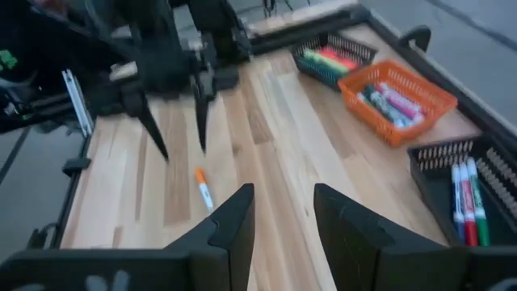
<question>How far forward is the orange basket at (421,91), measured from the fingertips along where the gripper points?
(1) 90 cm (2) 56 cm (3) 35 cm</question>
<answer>(3) 35 cm</answer>
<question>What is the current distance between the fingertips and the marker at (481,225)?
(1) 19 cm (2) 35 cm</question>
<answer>(2) 35 cm</answer>
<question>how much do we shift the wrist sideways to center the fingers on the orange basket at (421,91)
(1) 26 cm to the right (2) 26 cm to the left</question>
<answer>(1) 26 cm to the right</answer>
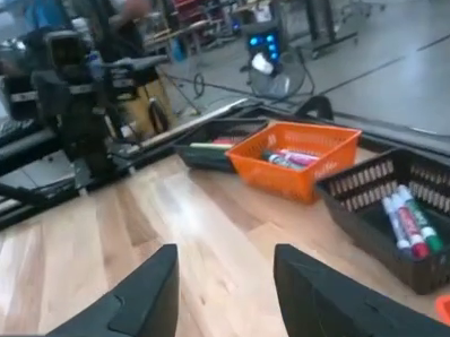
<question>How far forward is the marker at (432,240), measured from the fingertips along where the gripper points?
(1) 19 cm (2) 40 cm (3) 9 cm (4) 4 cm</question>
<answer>(1) 19 cm</answer>
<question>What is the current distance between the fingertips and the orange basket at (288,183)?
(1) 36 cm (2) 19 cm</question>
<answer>(1) 36 cm</answer>
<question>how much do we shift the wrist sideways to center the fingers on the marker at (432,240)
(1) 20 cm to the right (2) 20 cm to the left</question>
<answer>(1) 20 cm to the right</answer>
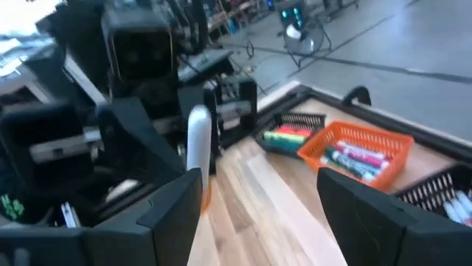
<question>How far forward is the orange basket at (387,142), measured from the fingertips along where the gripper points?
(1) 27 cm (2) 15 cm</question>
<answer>(1) 27 cm</answer>
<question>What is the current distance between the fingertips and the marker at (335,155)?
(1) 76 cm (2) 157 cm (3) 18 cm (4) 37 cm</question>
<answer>(4) 37 cm</answer>
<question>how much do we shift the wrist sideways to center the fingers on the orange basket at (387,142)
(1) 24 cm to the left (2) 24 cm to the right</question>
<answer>(2) 24 cm to the right</answer>
